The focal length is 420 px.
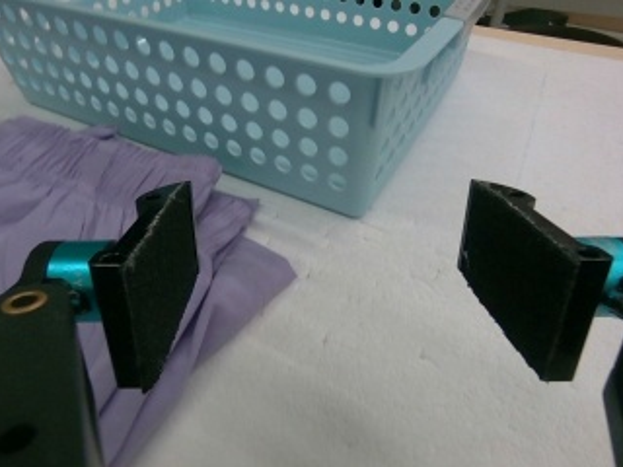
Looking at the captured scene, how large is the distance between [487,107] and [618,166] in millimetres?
85

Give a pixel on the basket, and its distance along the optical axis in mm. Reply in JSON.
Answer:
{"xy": [254, 78], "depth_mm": 182}

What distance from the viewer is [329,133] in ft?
0.601

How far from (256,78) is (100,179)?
90mm

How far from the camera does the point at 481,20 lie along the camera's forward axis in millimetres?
2074

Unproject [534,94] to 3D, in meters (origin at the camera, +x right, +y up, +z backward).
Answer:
(0.159, 0.099, -0.306)

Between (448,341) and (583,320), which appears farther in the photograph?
(448,341)

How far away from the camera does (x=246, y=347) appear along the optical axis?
167 millimetres

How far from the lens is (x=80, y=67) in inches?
9.28

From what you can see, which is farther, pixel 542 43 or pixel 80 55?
pixel 542 43

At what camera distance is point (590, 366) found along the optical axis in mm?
161

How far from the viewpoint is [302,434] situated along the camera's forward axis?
0.473 ft

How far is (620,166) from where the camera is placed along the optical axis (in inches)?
9.73

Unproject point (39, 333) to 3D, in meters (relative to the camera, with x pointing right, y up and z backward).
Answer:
(-0.040, -0.015, -0.060)

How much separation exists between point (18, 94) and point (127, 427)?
0.955 ft

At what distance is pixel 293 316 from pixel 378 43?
0.869 ft

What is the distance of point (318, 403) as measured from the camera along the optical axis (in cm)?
15.2

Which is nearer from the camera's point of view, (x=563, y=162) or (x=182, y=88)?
(x=182, y=88)
